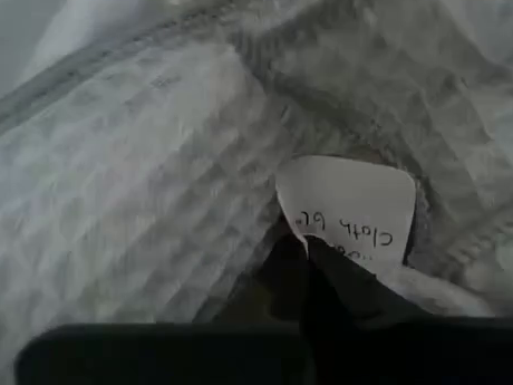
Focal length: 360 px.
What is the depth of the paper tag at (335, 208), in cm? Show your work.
True size ≈ 4.1 cm
Endpoints: (278, 198), (411, 223)
Apparent size = √((411 - 278)² + (223 - 198)²) = 135 px
Distance from the camera = focal length · true size / apparent size = 360 · 4.1 / 135 = 10.9 cm
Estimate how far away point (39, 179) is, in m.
0.101
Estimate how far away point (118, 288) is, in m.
0.098
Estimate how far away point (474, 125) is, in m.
0.105
